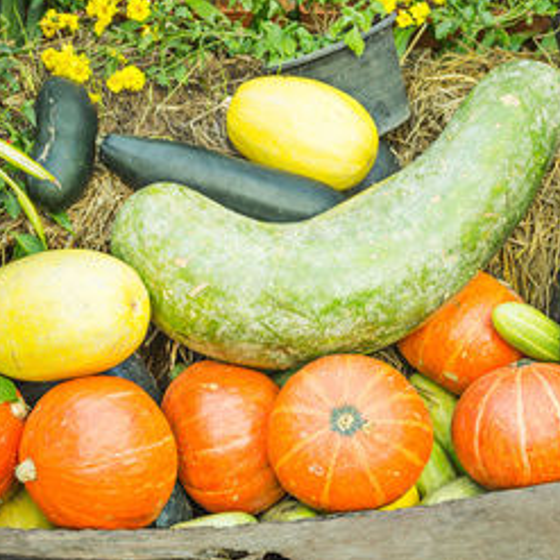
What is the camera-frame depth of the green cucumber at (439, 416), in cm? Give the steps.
Opposite edges: (418, 372), (460, 472)
Real size across the line of sight ≈ 35.2 cm
Size in the image = √((460 - 418)² + (472 - 372)²) = 108 px
Focal length ≈ 830 px
Depth = focal length · real size / size in the image = 830 · 35.2 / 108 = 270.5 cm
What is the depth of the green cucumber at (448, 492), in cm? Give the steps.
Opposite edges: (420, 502), (484, 489)
Real size across the line of sight ≈ 19.3 cm
Size in the image = √((484 - 420)² + (502 - 489)²) = 65 px
Depth = focal length · real size / size in the image = 830 · 19.3 / 65 = 246.4 cm
